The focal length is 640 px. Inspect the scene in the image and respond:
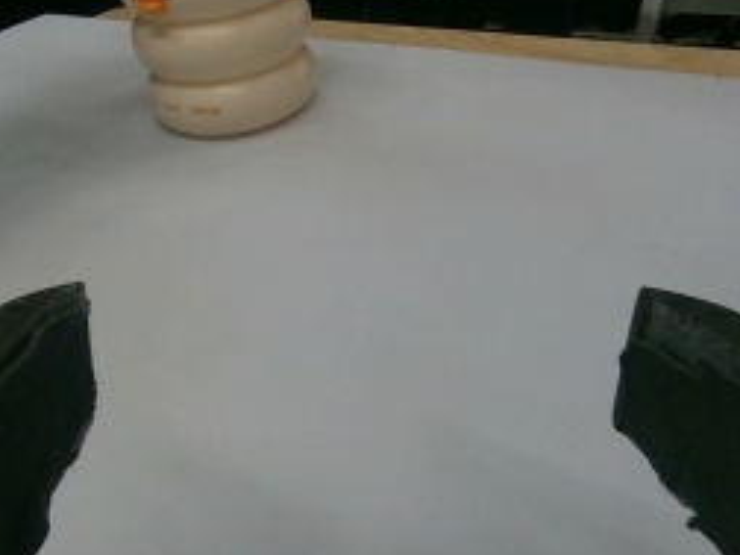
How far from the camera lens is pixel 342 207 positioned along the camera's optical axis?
0.964 ft

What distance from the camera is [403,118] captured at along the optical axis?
0.361 meters

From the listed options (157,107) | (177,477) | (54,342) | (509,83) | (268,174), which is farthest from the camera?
(509,83)

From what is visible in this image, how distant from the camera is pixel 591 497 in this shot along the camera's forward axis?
175mm

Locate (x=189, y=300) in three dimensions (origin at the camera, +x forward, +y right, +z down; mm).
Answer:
(247, -72, 9)

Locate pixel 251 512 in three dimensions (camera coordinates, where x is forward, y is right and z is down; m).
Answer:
(0.174, -0.033, 0.065)

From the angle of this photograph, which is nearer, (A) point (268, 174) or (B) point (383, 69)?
(A) point (268, 174)

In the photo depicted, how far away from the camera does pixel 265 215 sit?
292 mm

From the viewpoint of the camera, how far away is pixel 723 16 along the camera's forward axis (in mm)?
1569

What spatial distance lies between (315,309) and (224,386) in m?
0.047

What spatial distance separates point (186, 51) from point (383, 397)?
0.713ft

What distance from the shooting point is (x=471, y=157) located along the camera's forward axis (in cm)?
32.2

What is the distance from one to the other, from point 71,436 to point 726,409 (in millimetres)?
80

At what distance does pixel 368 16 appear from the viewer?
5.398 feet

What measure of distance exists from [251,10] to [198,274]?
150 mm

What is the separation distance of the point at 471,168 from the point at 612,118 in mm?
86

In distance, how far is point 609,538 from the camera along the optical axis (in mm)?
166

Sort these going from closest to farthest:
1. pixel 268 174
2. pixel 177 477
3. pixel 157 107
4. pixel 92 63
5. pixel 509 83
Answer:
pixel 177 477 → pixel 268 174 → pixel 157 107 → pixel 509 83 → pixel 92 63

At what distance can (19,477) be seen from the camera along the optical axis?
0.067m

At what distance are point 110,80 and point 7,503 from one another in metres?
0.449

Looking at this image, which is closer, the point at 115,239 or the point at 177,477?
the point at 177,477

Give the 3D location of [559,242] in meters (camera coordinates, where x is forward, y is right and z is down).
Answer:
(0.263, 0.073, -0.014)

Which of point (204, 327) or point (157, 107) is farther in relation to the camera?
point (157, 107)
